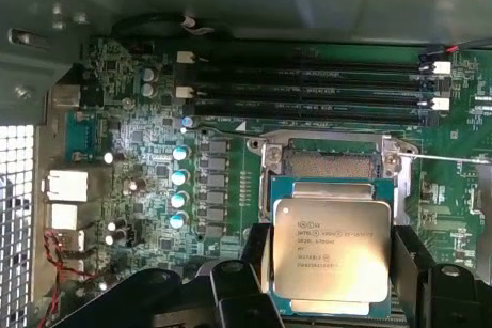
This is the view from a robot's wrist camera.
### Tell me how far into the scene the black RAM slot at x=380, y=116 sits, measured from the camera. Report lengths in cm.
Approx. 25.4 centimetres.

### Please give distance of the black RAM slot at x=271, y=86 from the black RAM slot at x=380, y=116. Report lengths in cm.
Approx. 6.9 centimetres.

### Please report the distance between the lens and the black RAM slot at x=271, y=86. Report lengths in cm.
Approx. 26.1 centimetres.

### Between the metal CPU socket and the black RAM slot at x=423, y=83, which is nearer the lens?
The metal CPU socket.

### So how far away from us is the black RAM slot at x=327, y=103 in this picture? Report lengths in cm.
Approx. 25.7 centimetres.

